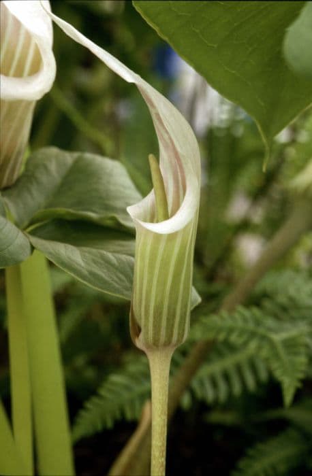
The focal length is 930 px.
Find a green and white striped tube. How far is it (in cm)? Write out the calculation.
Pixel: (166, 234)
Opposite edges: (139, 76), (174, 345)
Size in pixels = √((174 - 139)² + (345 - 76)²) = 271 px
Real size ≈ 10.8 cm
Depth = focal length × real size / size in pixels = 930 × 10.8 / 271 = 37.1 cm
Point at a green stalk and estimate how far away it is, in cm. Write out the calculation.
Pixel: (45, 371)
Opposite edges: (35, 251), (57, 473)
Size in pixels = √((57 - 35)² + (473 - 251)²) = 223 px
Real size ≈ 11.4 cm
Depth = focal length × real size / size in pixels = 930 × 11.4 / 223 = 47.5 cm
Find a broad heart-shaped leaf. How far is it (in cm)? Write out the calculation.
Pixel: (92, 255)
Opposite edges: (33, 229), (197, 304)
Size in pixels = √((197 - 33)² + (304 - 229)²) = 180 px
Real size ≈ 7.7 cm
Depth = focal length × real size / size in pixels = 930 × 7.7 / 180 = 39.8 cm
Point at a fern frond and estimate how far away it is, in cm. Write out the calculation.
Pixel: (264, 342)
Opposite edges: (203, 317), (306, 365)
Size in pixels = √((306 - 203)² + (365 - 317)²) = 114 px
Real size ≈ 6.8 cm
Depth = focal length × real size / size in pixels = 930 × 6.8 / 114 = 55.5 cm
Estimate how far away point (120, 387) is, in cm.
58.6
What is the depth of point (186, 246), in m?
0.368
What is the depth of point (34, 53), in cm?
42.8
